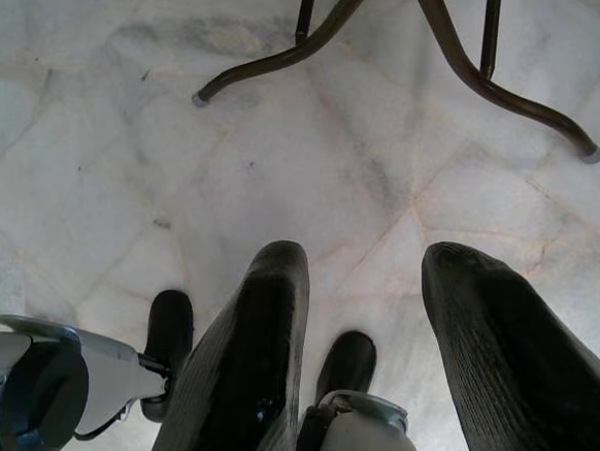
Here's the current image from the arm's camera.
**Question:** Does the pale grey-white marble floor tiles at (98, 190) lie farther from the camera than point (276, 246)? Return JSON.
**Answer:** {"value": true}

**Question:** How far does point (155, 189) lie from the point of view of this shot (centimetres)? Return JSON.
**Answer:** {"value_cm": 71.5}

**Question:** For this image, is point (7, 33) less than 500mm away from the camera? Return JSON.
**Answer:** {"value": false}

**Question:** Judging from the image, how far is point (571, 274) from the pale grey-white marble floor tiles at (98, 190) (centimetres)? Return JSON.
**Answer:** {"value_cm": 77.6}

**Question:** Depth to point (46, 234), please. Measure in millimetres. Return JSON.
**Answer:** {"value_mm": 729}

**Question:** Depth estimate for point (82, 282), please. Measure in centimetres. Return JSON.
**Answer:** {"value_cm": 70.5}

